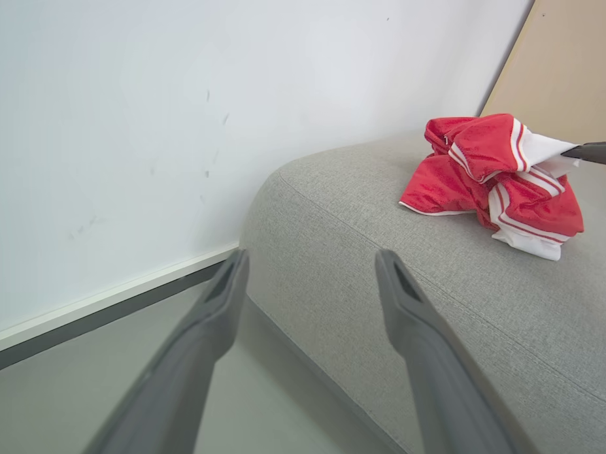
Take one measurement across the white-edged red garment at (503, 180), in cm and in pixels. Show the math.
True size ~ 12.7 cm
Opposite edges: (487, 227), (524, 126)
Size in the image = sqrt((524 - 487)**2 + (227 - 126)**2) = 108 px
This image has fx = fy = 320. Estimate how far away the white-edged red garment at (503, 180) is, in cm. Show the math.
Depth = focal length * true size / size in the image = 320 * 12.7 / 108 = 37.6 cm
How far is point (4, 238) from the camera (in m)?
0.373
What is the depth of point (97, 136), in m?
0.392
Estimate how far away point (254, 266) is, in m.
0.498
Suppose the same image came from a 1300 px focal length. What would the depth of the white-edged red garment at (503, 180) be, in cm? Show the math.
Depth = focal length * true size / size in the image = 1300 * 12.7 / 108 = 152.9 cm
